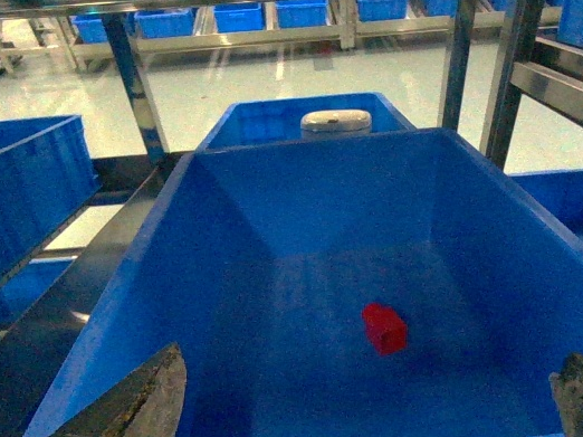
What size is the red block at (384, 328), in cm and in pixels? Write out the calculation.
True size: about 6.2 cm
Endpoints: (369, 304), (399, 350)
Size in pixels = sqrt((399 - 369)^2 + (350 - 304)^2) = 55 px
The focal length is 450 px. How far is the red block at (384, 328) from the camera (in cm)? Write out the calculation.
Distance from the camera = focal length * true size / size in pixels = 450 * 6.2 / 55 = 50.7 cm
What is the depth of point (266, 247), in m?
0.66
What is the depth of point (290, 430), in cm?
41.7
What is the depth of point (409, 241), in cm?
67.9
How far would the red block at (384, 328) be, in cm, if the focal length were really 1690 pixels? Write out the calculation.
Distance from the camera = focal length * true size / size in pixels = 1690 * 6.2 / 55 = 190.5 cm
